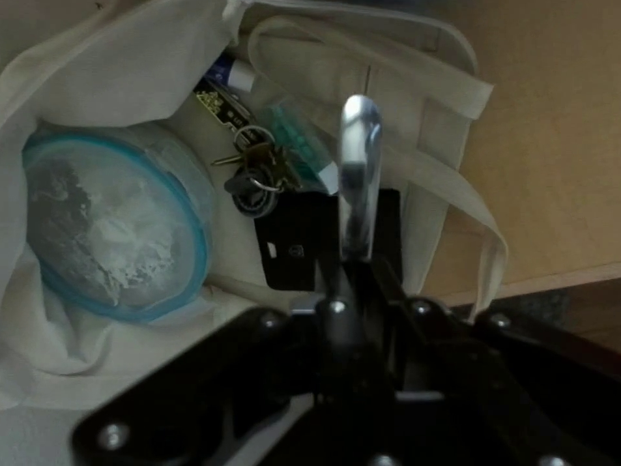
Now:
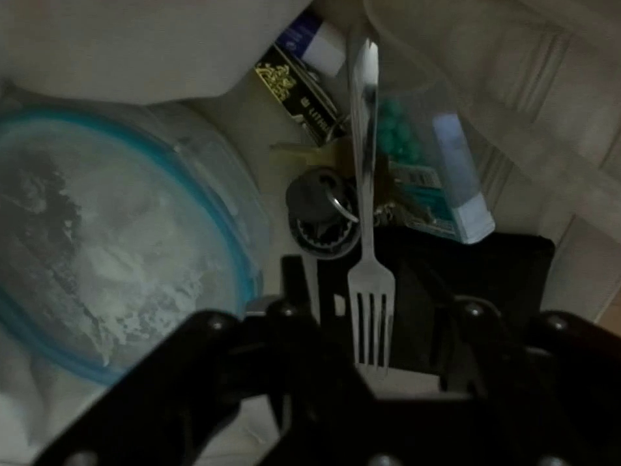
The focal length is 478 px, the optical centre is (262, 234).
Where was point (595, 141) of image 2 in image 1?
[409, 125]
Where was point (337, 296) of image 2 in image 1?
[269, 244]
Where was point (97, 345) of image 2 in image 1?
[108, 291]
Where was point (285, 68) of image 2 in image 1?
[214, 93]
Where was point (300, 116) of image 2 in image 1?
[229, 123]
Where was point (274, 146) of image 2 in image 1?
[215, 144]
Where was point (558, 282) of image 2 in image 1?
[410, 219]
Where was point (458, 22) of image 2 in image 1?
[314, 58]
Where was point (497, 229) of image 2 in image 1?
hidden
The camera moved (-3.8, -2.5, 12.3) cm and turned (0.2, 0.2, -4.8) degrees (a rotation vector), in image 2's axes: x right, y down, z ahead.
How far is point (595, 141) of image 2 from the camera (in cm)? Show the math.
Same point in image 1: (409, 125)
Lens distortion: small
Corrected for the turn = (409, 125) rotated by (-0.2, -0.2, 4.8) degrees = (416, 139)
Shift in x = 416 - 595 = -179 px
Pixels from centre = 416 - 262 = 154 px
Depth = (focal length * move right - pixels from centre * move ahead) / shift = (478 * (-3.8) - 154 * 12.3) / (-179) = (-1816.4 - 1894.2) / (-179) = -3710.6 / (-179) = 20.7 cm
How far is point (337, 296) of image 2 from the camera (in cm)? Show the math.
Same point in image 1: (269, 244)
Lens distortion: small
Corrected for the turn = (269, 244) rotated by (-0.2, -0.2, 4.8) degrees = (266, 246)
Shift in x = 266 - 337 = -71 px
Pixels from centre = 266 - 262 = 4 px
Depth = (focal length * move right - pixels from centre * move ahead) / shift = (478 * (-3.8) - 4 * 12.3) / (-71) = (-1816.4 - 49.2) / (-71) = -1865.6 / (-71) = 26.3 cm
